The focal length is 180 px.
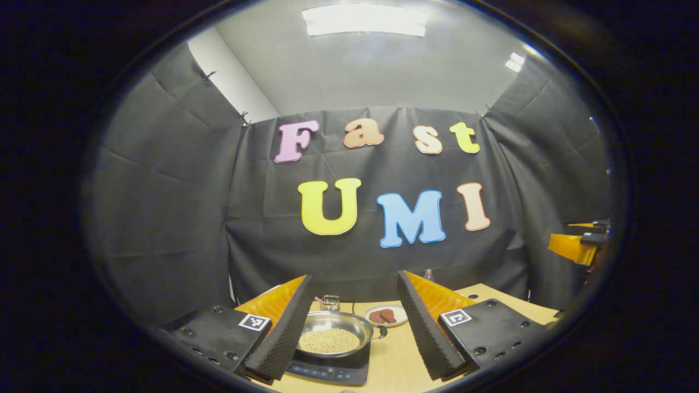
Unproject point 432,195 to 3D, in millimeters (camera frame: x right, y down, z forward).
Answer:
(474, -29, 917)

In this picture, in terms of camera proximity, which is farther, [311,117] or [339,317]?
[311,117]

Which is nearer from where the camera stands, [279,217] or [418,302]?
[418,302]

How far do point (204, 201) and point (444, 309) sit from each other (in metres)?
1.12

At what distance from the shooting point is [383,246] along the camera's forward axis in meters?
0.88

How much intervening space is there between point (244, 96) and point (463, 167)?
8.448 ft

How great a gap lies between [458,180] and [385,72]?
6.850 feet

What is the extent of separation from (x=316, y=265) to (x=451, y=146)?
1.21m

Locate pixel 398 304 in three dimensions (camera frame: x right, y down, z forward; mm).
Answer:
(247, 601, 701)

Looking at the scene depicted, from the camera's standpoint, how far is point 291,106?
244.0 centimetres

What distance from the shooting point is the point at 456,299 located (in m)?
0.08

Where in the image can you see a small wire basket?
(330, 302)

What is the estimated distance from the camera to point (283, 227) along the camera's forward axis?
36.13 inches

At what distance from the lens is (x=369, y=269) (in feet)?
2.81

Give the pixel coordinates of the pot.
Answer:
[336, 334]

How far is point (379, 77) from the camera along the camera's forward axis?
1891 millimetres

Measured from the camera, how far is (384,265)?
854 mm

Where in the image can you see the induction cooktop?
(333,371)

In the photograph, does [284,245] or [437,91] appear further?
[437,91]

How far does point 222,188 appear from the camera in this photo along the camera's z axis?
35.57 inches

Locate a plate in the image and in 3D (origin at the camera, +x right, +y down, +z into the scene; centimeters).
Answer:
(386,315), at (16.6, 59.1, 60.3)
